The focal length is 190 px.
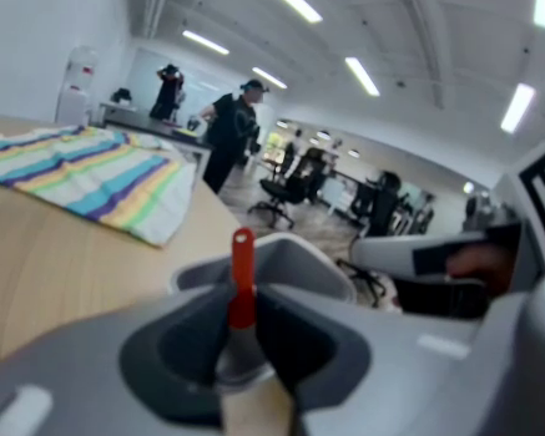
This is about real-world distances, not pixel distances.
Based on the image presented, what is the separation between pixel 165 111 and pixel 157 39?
2.528 meters

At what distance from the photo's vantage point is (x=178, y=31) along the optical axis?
294.5 centimetres

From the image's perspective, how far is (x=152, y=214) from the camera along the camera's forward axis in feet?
0.810

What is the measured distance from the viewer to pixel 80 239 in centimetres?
14.6

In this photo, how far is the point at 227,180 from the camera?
339.5 centimetres

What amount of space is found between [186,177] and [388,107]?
5132 millimetres

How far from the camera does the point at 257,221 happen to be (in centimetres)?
232.7

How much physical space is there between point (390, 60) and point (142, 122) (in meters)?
4.499

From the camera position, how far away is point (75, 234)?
146 millimetres

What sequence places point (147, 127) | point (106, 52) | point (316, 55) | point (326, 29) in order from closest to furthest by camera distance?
point (147, 127) < point (106, 52) < point (326, 29) < point (316, 55)

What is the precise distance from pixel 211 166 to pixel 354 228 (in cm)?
333.4

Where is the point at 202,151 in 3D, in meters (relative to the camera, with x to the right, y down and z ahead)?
(-0.515, -0.498, 1.275)

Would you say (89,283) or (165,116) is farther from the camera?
(165,116)

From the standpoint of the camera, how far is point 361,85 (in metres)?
4.047

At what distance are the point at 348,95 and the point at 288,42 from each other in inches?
80.89

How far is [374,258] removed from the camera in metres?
0.140

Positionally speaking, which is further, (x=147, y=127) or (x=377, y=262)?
(x=147, y=127)

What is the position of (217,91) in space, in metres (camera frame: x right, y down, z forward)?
(-1.413, -3.475, 4.289)

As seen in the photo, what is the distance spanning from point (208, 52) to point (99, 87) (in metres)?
3.147

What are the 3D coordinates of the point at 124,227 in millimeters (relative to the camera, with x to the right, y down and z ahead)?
(-185, 17, 193)

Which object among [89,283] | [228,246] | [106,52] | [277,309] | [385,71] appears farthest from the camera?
[385,71]

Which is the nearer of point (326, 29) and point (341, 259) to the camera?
point (341, 259)

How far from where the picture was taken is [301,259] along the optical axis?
0.588ft
